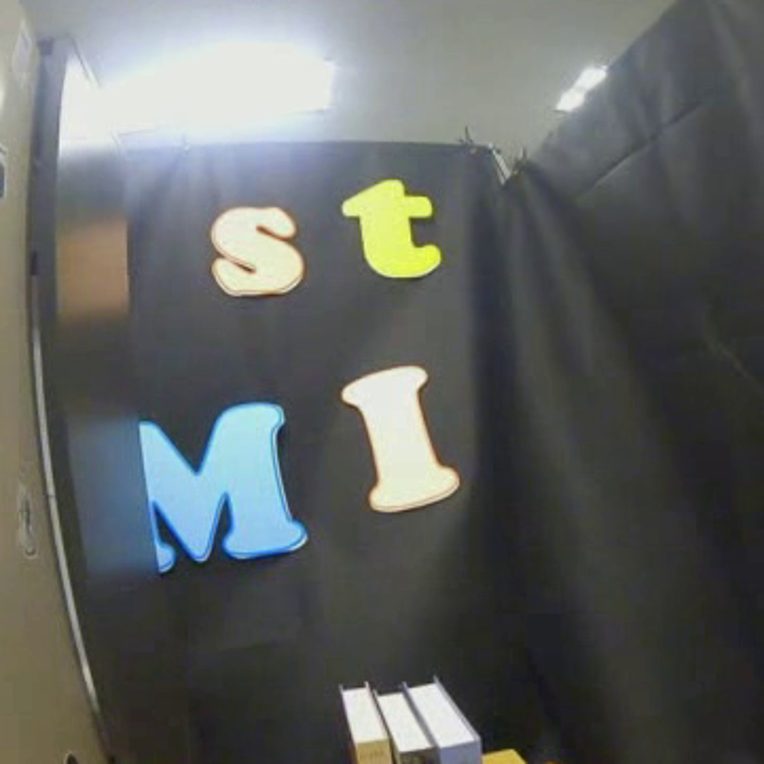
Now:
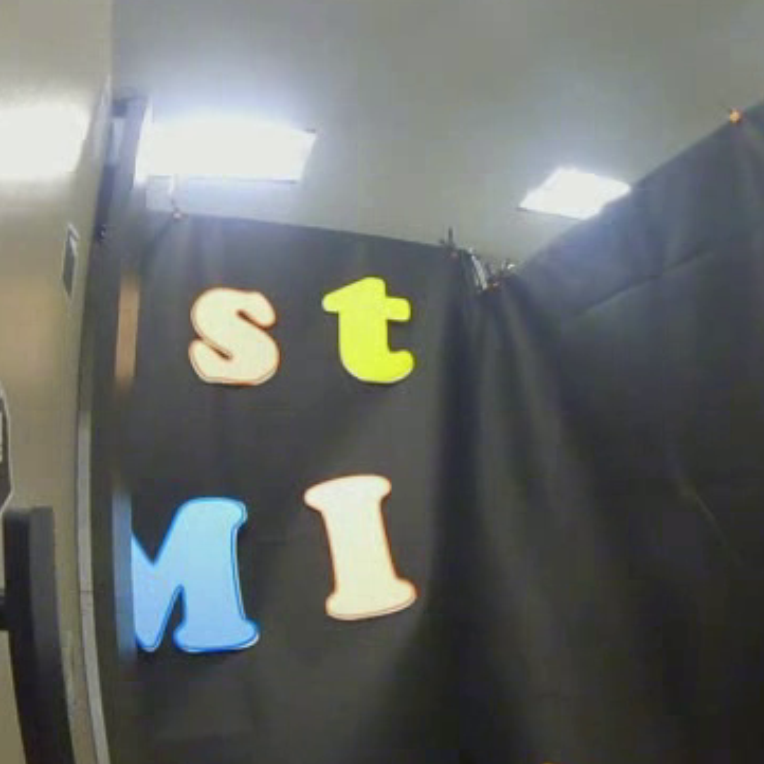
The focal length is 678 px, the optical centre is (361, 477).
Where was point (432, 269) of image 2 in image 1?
[453, 166]
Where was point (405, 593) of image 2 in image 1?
[448, 480]
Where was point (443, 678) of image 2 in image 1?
[493, 560]
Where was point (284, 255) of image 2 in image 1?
[299, 169]
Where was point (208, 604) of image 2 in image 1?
[254, 508]
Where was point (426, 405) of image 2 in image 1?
[457, 293]
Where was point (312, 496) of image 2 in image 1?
[348, 393]
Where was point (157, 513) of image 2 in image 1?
[196, 424]
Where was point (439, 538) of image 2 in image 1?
[480, 420]
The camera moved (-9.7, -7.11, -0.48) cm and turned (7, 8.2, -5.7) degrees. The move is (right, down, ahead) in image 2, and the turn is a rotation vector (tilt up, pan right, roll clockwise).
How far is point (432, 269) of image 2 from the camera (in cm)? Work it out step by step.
In image 1: (453, 166)
Lens distortion: too large to triangulate
Depth ≈ 146.3 cm
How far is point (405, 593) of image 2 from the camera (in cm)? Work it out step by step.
In image 1: (448, 480)
Lens distortion: too large to triangulate
Depth ≈ 115.6 cm
